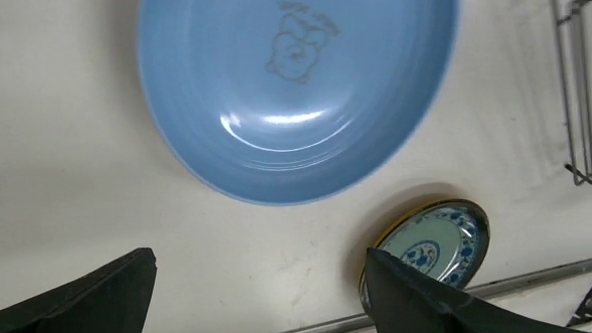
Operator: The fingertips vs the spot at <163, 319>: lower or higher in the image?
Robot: higher
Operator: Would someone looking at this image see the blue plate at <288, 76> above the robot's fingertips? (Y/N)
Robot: Y
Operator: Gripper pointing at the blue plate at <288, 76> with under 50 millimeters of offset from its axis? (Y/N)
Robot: Y
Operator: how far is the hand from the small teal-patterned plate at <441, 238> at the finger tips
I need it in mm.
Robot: around 302 millimeters
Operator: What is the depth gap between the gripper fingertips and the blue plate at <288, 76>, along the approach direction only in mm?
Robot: around 151 millimeters
